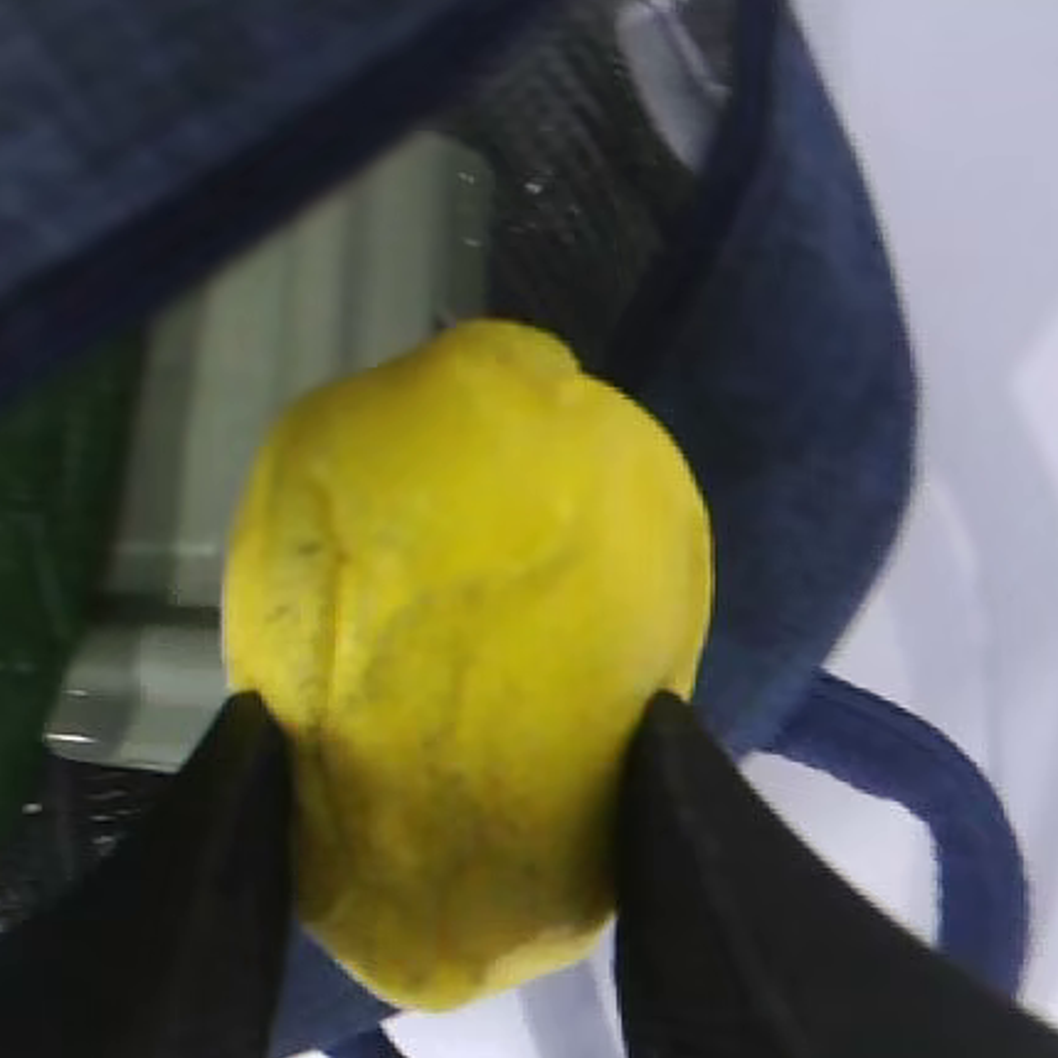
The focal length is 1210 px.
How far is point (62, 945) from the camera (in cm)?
7.6
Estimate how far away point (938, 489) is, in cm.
23.3
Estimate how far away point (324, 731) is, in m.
0.101
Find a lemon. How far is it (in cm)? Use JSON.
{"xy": [469, 570], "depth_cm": 9.9}
